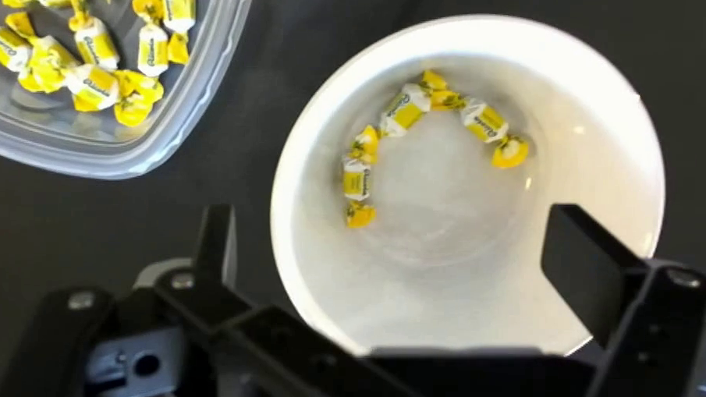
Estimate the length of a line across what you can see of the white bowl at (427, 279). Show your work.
Actual size ≈ 16.0 cm
Opposite edges: (274, 184), (664, 184)
Apparent size = 664 - 274 = 390 px
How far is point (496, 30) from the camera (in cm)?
23.1
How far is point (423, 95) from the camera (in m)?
0.279
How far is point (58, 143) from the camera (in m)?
0.268
